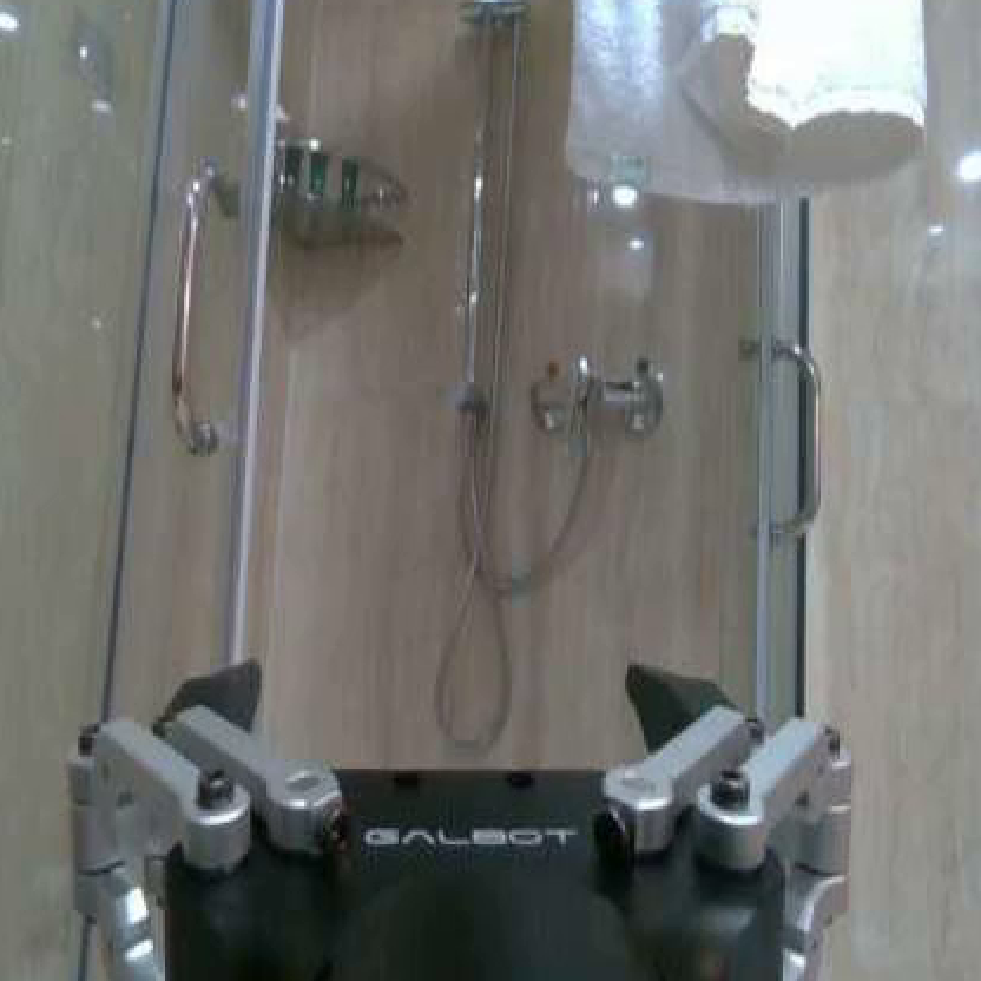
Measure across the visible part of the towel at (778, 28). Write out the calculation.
Actual size ≈ 22.2 cm
Opposite edges: (574, 28), (920, 28)
Size in pixels = 920 − 574 = 346 px
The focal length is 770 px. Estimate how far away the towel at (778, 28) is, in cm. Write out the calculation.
Depth = focal length × actual size ÷ size in pixels = 770 × 22.2 ÷ 346 = 49.4 cm
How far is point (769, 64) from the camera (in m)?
0.496
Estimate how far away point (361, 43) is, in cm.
142.4
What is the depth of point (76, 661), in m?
0.484
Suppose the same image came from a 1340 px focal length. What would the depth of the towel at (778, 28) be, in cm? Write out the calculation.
Depth = focal length × actual size ÷ size in pixels = 1340 × 22.2 ÷ 346 = 86.0 cm
